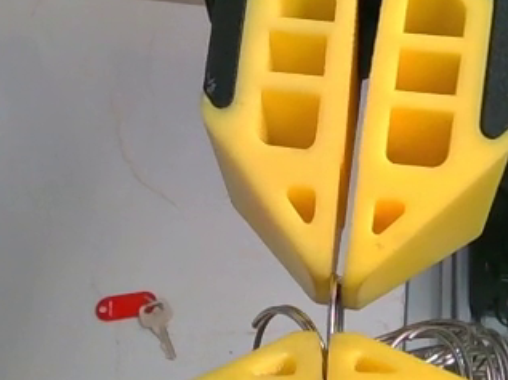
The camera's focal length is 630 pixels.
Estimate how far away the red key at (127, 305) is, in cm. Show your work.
Actual size ≈ 4.7 cm
Edges: (95, 311), (152, 301)
Apparent size = √((152 − 95)² + (311 − 301)²) = 58 px
Depth = focal length × actual size ÷ apparent size = 630 × 4.7 ÷ 58 = 51.1 cm
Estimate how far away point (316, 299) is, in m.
0.107
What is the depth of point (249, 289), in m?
0.537
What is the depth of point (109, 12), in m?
0.804
